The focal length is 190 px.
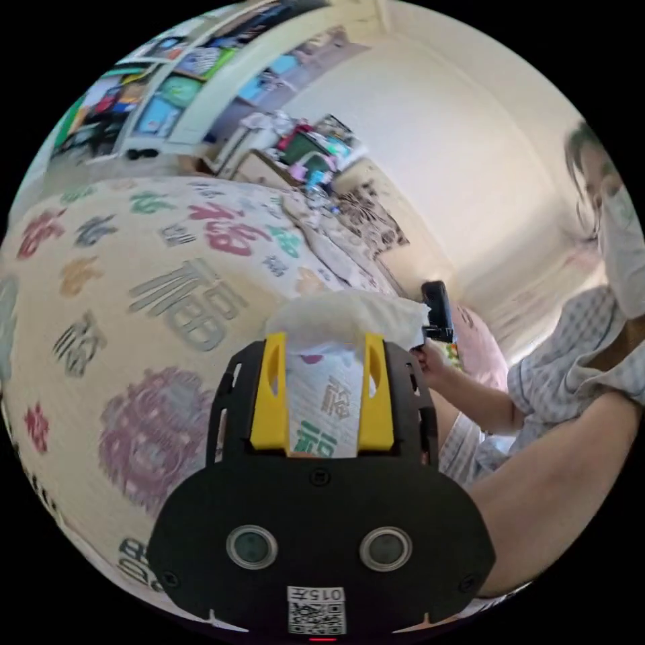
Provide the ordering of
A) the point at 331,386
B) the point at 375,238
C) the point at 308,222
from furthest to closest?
the point at 375,238
the point at 308,222
the point at 331,386

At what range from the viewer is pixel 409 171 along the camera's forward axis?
4.609 feet

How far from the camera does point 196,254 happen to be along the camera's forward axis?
31.1 cm

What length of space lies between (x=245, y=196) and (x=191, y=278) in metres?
0.560

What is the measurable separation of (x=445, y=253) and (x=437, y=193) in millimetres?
673

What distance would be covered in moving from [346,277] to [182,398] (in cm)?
75.6

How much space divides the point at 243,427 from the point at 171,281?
0.313m

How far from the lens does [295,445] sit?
0.269 metres

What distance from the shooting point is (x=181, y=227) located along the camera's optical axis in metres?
0.304

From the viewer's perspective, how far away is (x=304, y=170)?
127.3 centimetres

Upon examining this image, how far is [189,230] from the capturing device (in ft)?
1.057

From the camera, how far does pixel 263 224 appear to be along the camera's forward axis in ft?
1.923

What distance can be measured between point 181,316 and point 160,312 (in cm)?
3.5

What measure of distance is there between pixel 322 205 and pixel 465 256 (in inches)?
67.53

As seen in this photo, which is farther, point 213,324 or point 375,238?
point 375,238

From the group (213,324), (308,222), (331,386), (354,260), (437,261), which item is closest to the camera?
(213,324)

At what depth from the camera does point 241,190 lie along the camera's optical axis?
615 millimetres

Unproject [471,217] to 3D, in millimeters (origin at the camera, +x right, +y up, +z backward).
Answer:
(1596, 1220, -1470)

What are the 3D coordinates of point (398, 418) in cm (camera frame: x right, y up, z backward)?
(2.9, -3.7, -6.8)

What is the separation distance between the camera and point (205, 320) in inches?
10.63

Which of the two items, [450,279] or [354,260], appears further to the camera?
[450,279]

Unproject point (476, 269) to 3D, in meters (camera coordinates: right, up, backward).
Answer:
(1.801, 0.705, -1.762)

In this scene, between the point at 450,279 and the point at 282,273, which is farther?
the point at 450,279
